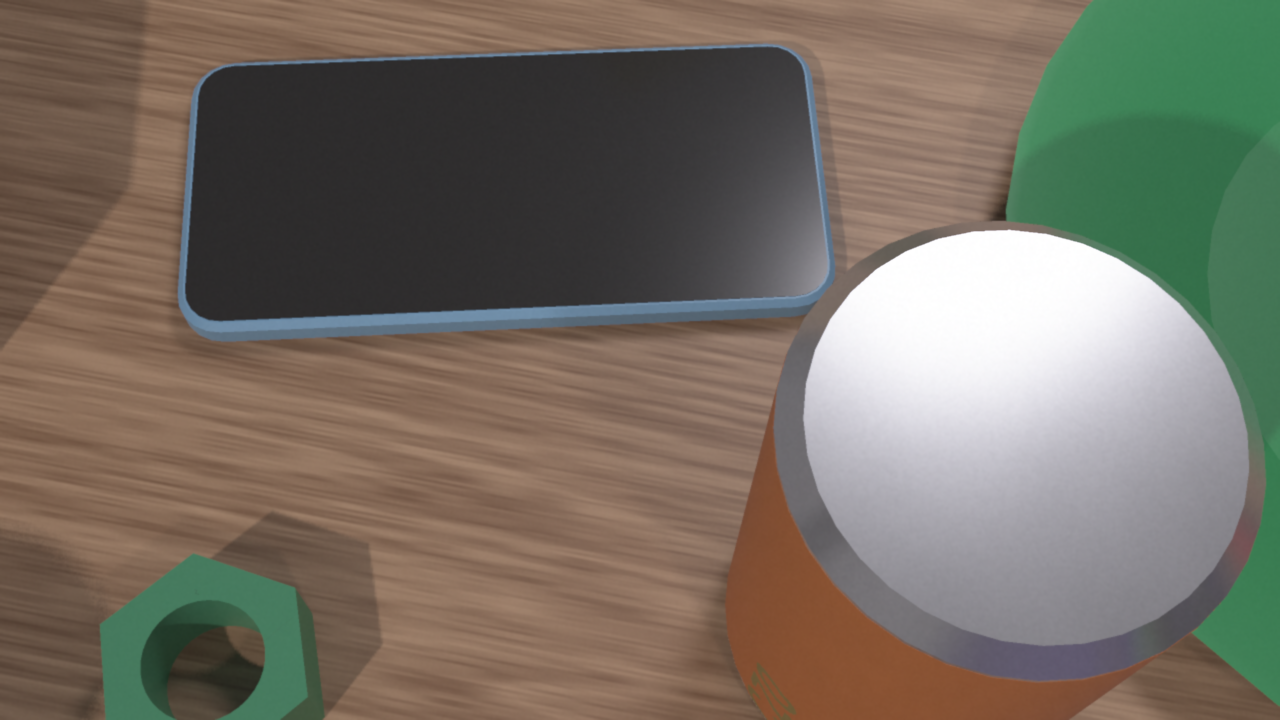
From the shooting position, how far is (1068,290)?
0.238 m

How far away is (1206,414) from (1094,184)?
0.138 m

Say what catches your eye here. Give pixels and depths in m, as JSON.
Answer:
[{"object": "can", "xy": [990, 484], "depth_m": 0.224}, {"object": "phone", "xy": [503, 192], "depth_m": 0.360}]

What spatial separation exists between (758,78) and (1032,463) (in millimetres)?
173

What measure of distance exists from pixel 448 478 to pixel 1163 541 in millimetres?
166

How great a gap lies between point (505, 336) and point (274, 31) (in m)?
0.104

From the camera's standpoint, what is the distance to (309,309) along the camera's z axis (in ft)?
1.136

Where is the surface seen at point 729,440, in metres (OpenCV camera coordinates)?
(0.020, 0.018, 0.344)

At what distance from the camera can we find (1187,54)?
1.229 feet

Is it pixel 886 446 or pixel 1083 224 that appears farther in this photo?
pixel 1083 224

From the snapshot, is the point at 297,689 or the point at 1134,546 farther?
the point at 297,689

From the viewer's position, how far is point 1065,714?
24.9 cm

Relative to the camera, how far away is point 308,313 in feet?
1.135

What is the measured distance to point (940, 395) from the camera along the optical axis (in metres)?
0.230

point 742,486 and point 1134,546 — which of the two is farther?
point 742,486

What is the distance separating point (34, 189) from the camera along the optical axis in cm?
36.7

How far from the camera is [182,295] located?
1.141 feet

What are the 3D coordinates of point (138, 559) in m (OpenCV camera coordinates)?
(-0.108, 0.043, 0.330)
